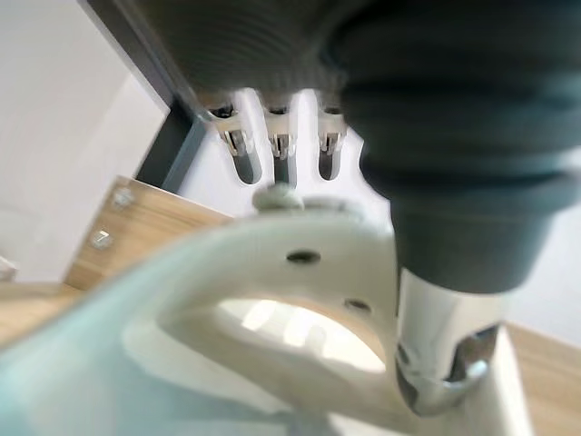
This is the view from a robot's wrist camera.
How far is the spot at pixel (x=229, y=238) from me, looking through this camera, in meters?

It's about 0.100 m away.

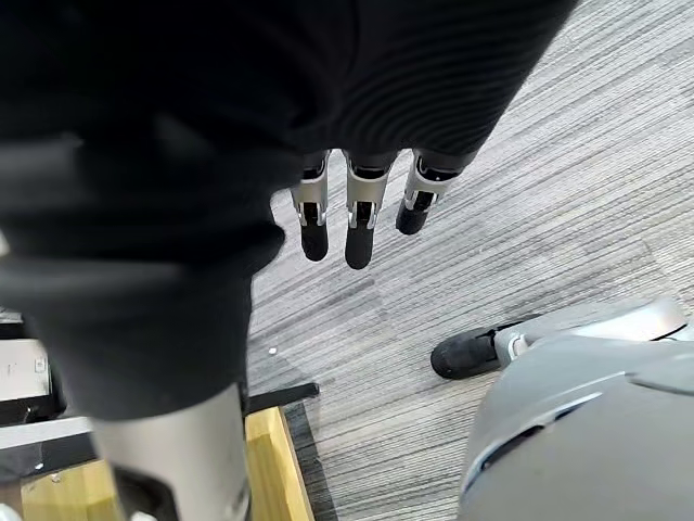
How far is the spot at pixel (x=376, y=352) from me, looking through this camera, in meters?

It's about 0.582 m away.

